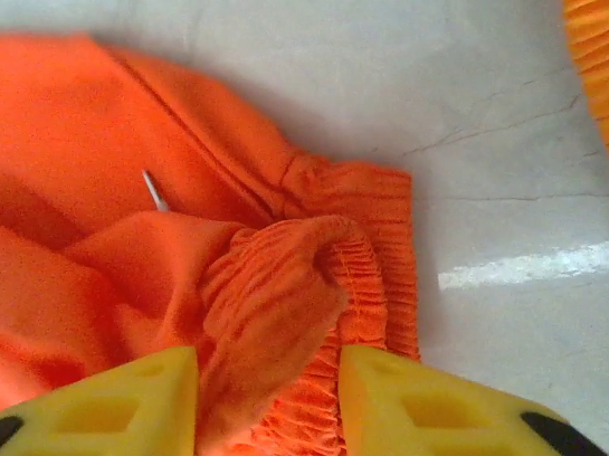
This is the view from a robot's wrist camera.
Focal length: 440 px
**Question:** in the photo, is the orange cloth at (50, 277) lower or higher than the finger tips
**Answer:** higher

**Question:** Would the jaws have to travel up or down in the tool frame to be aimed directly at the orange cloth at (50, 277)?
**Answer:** down

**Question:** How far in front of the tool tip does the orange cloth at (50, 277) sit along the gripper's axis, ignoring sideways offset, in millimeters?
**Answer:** 79 millimeters

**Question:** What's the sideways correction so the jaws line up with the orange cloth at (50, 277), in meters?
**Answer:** left by 0.088 meters

